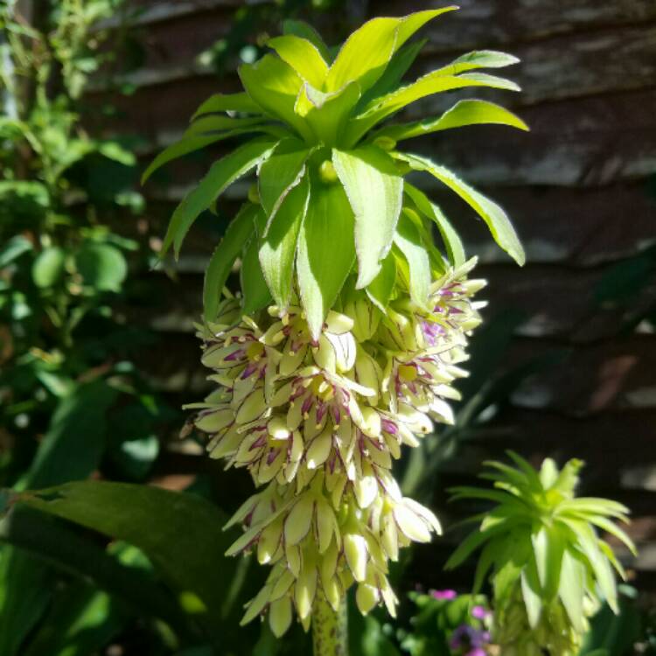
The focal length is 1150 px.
the flower raceme at pixel column 336, row 299 long side ... 0.17 meters
less depth (the pale green bract leaf at pixel column 420, row 93 vs the broad green leaf at pixel column 149, row 535) ... the pale green bract leaf
required jaw opening for the green leafy crown of bracts at pixel column 335, row 169 ... 0.10 meters
object width the flower raceme at pixel column 336, row 299 ... 0.09 meters
